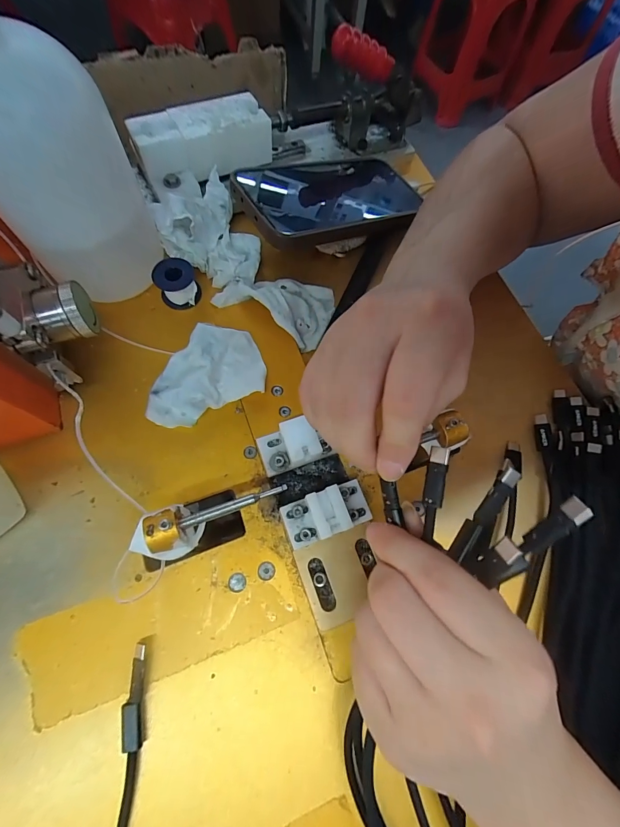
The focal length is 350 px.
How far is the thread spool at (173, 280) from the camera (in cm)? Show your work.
Opposite edges: (176, 257), (176, 309)
Physical span ~ 3.9 cm
Span in pixels = 309 - 257 = 52 px
Distance = focal length * physical span / span in pixels = 350 * 3.9 / 52 = 26.2 cm
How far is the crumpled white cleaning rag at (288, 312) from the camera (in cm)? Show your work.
Opposite edges: (229, 282), (323, 334)
Physical span ~ 8.3 cm
Span in pixels = sqrt((323 - 229)**2 + (334 - 282)**2) = 107 px
Distance = focal length * physical span / span in pixels = 350 * 8.3 / 107 = 27.1 cm
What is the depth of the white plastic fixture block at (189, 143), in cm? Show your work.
Opposite edges: (138, 156), (271, 123)
Physical span ~ 10.9 cm
Span in pixels = sqrt((271 - 138)**2 + (156 - 123)**2) = 137 px
Distance = focal length * physical span / span in pixels = 350 * 10.9 / 137 = 27.8 cm
